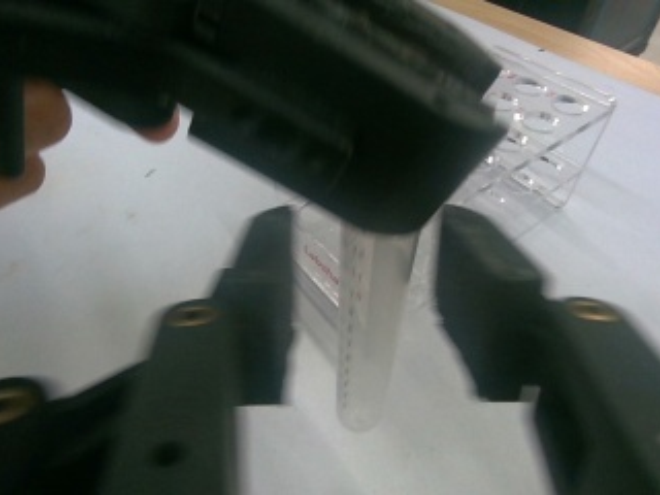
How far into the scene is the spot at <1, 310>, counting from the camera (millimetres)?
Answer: 229
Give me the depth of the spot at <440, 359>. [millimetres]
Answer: 207
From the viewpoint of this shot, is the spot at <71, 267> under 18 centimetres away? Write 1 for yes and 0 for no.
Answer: 0
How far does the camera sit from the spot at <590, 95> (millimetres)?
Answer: 225
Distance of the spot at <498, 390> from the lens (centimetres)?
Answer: 8.3
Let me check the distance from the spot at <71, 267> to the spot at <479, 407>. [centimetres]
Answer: 22.3
